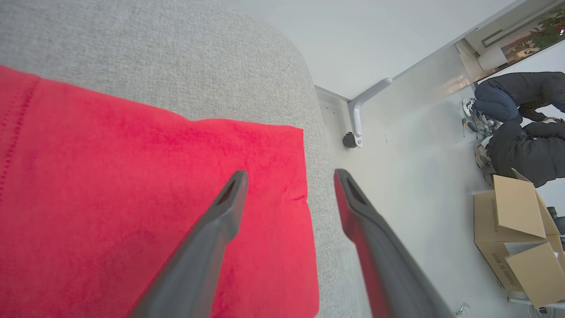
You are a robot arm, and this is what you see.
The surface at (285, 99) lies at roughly 24.7 centimetres from the camera.
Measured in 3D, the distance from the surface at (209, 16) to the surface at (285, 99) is 11.6 centimetres.
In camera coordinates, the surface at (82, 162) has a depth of 11.4 centimetres.
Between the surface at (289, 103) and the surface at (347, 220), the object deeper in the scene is the surface at (289, 103).
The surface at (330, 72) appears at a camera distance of 76.8 centimetres.
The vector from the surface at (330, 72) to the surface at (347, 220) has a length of 76.7 centimetres.
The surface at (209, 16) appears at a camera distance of 22.2 centimetres.
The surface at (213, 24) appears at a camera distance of 22.1 centimetres.
